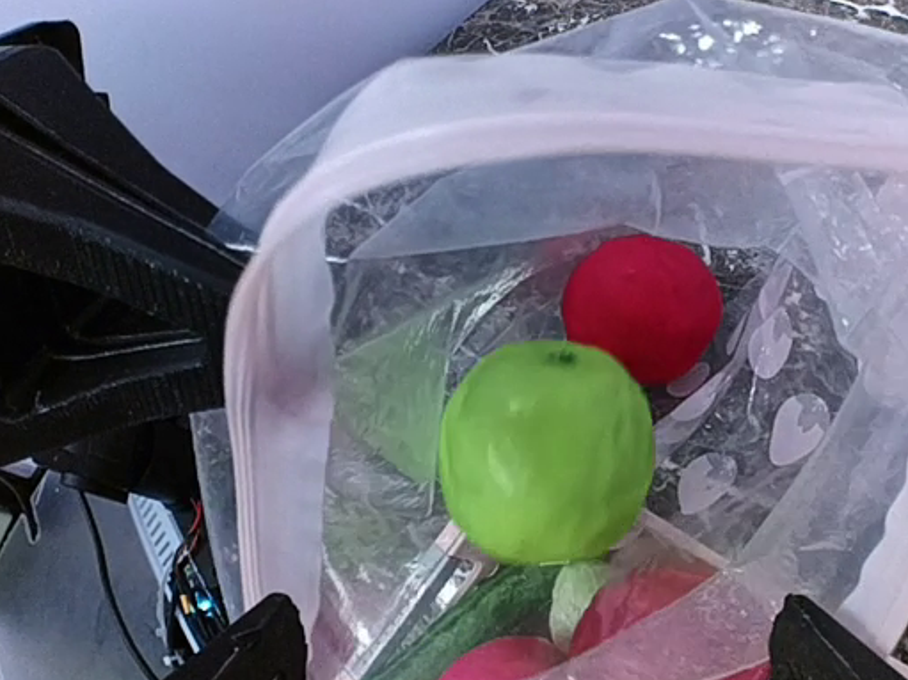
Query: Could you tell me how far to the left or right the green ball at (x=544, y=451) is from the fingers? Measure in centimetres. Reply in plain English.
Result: Measured left/right from the fingertips, the green ball at (x=544, y=451) sits 0.2 cm to the right.
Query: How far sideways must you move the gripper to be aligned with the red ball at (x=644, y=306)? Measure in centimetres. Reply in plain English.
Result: The TCP must translate sideways to align with the red ball at (x=644, y=306), by 5.0 cm to the right.
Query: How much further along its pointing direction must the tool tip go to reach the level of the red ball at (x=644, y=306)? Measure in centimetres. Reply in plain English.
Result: The approach depth from the fingertips to the red ball at (x=644, y=306) is about 20.0 cm.
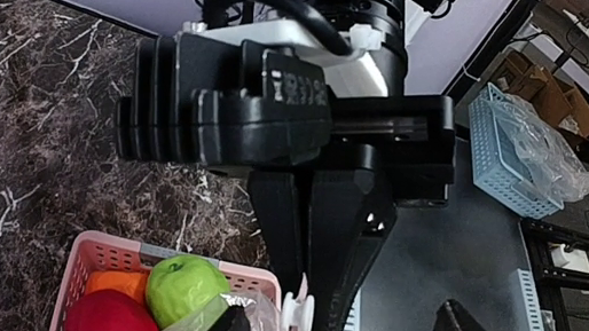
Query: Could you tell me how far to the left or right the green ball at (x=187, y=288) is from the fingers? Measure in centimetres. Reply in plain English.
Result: Measured left/right from the fingertips, the green ball at (x=187, y=288) sits 12.4 cm to the left.
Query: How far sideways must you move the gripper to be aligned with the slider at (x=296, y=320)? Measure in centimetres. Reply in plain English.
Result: The TCP must translate sideways to align with the slider at (x=296, y=320), by 1.7 cm to the left.
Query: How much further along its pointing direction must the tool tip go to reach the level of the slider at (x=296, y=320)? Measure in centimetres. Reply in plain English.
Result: The approach depth from the fingertips to the slider at (x=296, y=320) is about 2.4 cm.
